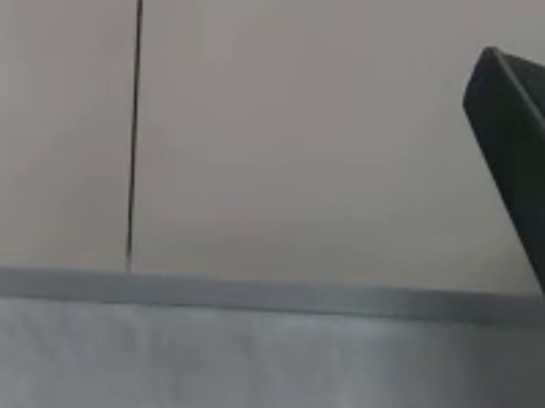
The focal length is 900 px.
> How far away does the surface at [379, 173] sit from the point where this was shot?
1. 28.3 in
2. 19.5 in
1
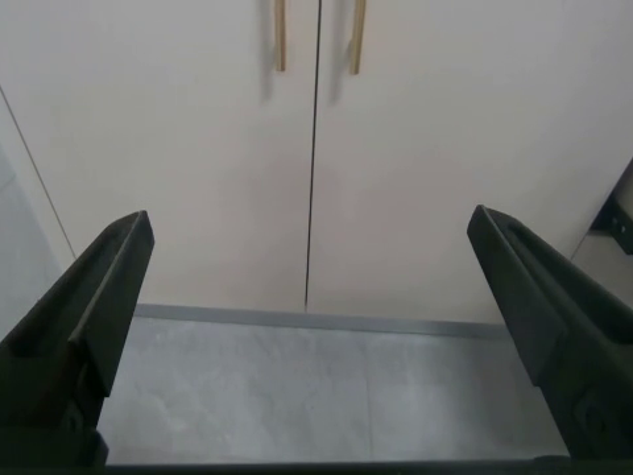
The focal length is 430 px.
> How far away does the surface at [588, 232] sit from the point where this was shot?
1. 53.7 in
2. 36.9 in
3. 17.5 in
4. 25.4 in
4
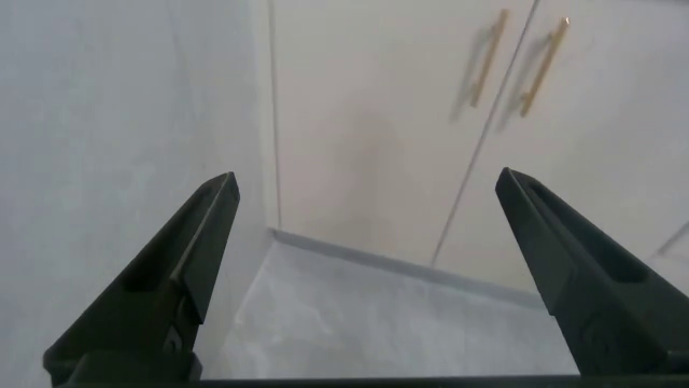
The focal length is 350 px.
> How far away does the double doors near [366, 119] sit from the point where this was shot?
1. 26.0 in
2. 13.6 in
1
